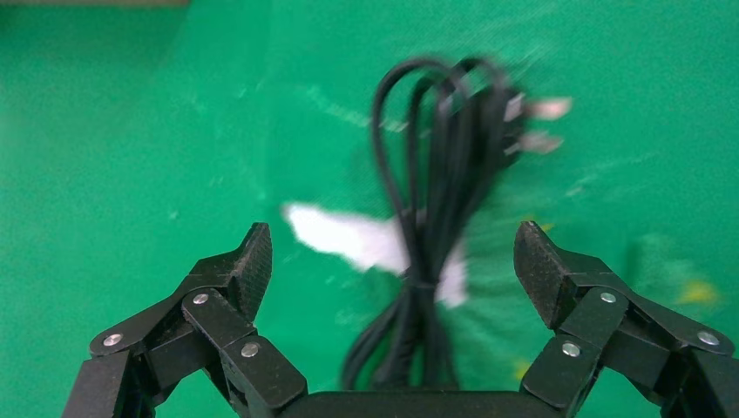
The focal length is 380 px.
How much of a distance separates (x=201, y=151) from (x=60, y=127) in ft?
0.391

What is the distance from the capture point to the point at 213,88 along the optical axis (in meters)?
0.248

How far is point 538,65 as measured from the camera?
8.25 inches

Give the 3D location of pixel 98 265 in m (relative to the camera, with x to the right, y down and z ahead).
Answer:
(-0.203, 0.039, 0.281)

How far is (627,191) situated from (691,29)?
0.087 meters

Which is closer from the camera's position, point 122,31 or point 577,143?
point 577,143

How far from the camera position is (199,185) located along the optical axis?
0.256 meters

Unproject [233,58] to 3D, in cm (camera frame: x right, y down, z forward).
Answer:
(-8.8, -10.0, 24.4)

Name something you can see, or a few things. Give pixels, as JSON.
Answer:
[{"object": "power cord", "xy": [436, 218]}]

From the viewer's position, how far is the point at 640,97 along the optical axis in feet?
0.661

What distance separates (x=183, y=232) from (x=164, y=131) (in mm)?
71

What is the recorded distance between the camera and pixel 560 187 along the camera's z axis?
0.703 ft

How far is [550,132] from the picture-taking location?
0.697 ft

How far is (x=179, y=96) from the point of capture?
0.831ft

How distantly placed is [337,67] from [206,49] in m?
0.090

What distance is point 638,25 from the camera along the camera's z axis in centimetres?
19.8
